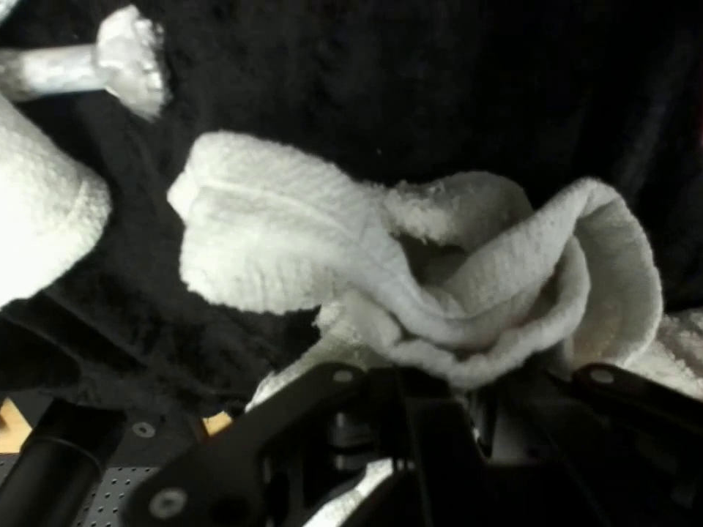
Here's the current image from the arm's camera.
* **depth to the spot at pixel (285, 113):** 14.7 cm
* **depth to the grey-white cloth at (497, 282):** 12.3 cm
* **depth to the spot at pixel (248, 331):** 19.3 cm
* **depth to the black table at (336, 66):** 13.9 cm
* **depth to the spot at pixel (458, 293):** 12.5 cm
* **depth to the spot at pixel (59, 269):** 16.3 cm
